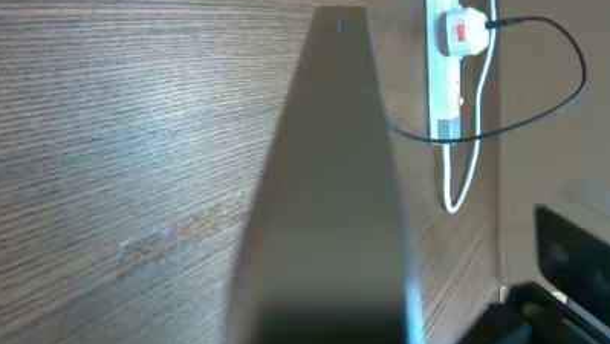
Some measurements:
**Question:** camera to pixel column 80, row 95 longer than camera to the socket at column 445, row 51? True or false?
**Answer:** False.

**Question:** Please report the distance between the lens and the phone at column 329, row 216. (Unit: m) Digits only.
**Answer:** 0.054

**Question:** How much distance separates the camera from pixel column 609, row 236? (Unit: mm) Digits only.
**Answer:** 146

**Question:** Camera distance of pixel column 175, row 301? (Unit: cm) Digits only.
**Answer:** 24.6

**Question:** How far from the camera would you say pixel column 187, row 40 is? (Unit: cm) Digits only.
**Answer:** 24.8

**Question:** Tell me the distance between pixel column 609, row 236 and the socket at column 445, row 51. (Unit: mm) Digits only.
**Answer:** 414

